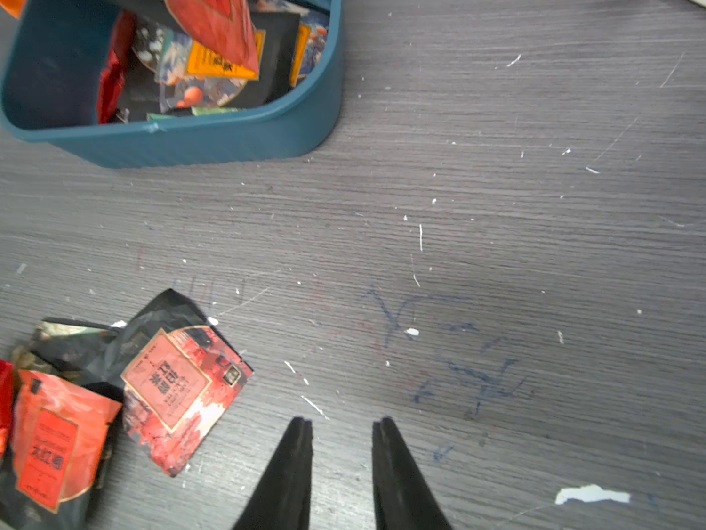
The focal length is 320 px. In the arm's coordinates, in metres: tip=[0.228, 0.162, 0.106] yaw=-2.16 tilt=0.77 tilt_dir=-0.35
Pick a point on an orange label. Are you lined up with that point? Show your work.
Orange label: at (51, 446)
Spot straight below the gripper: (391, 391)
Gap right in the image ≈ -0.215 m
Gap up in the image ≈ -0.036 m
Image right, in the arm's axes = (cos(yaw), sin(yaw)) = (cos(-2.16), sin(-2.16)) = (-0.556, -0.831)
Image up, in the arm's axes = (-sin(yaw), cos(yaw)) = (0.831, -0.556)
Move = gap right × image right + gap up × image up = -0.215 × (-0.556, -0.831) + (-0.036) × (0.831, -0.556) = (0.090, 0.199) m
New position = tip + move = (0.228, 0.162) + (0.090, 0.199) = (0.318, 0.361) m
Distance to move = √(0.090² + 0.199²) = 0.218 m
Lined up (within 0.02 m)? 0.218 ≥ 0.02, so no
